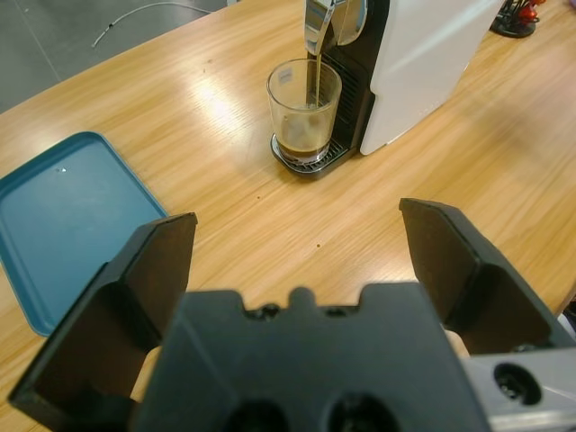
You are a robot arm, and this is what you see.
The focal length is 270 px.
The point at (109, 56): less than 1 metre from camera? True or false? False.
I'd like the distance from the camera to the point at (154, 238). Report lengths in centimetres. Looks like 8.8 centimetres.
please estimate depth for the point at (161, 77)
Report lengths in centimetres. Around 42.3 centimetres.
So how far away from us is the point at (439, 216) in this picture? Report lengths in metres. 0.091 metres or so.
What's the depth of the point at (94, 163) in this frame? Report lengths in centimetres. That's 35.5 centimetres.
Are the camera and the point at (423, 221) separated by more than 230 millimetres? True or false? False.
